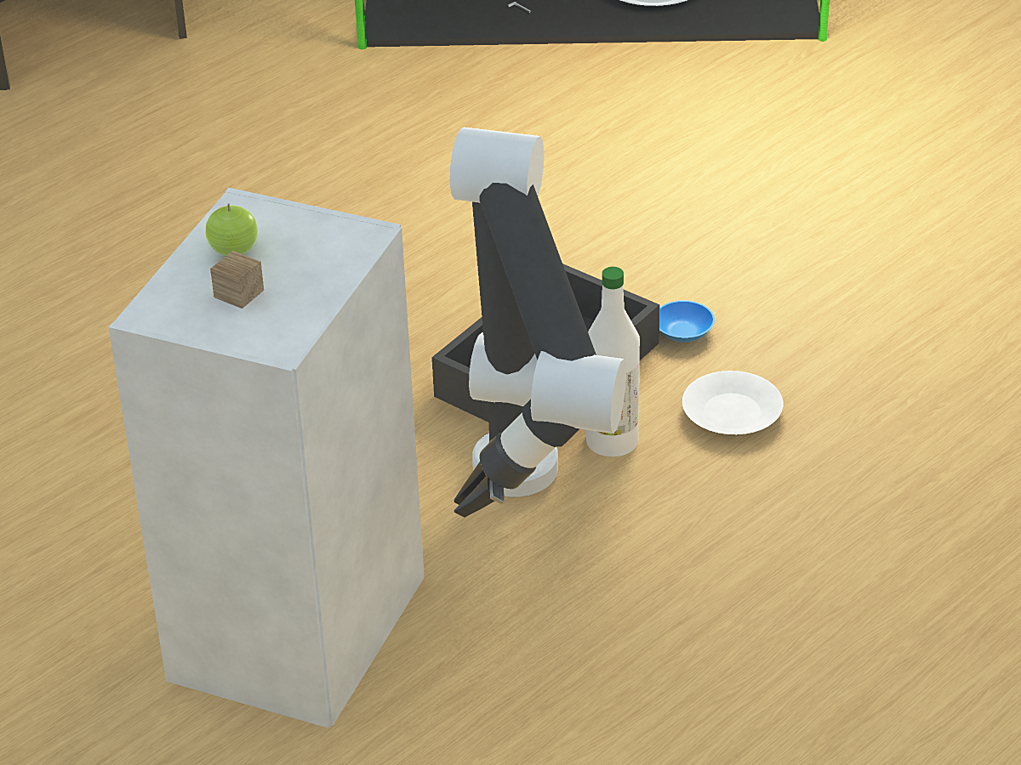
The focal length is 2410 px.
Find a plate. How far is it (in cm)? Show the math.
Location: (732, 402)
Endpoints: (682, 402), (782, 402)
Span in the image = 782 - 682 = 100 px
Physical span ~ 14.6 cm
Distance from the camera = focal length * physical span / span in the image = 2410 * 14.6 / 100 = 351.9 cm
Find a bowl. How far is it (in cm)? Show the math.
Location: (685, 320)
Endpoints: (659, 321), (714, 321)
Span in the image = 714 - 659 = 55 px
Physical span ~ 8.4 cm
Distance from the camera = focal length * physical span / span in the image = 2410 * 8.4 / 55 = 368.1 cm
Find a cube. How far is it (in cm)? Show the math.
Location: (236, 279)
Endpoints: (210, 269), (263, 289)
Span in the image = sqrt((263 - 210)**2 + (289 - 269)**2) = 57 px
Physical span ~ 6.8 cm
Distance from the camera = focal length * physical span / span in the image = 2410 * 6.8 / 57 = 287.5 cm
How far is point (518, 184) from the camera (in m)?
3.034
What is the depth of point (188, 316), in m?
2.797
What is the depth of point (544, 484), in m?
3.417
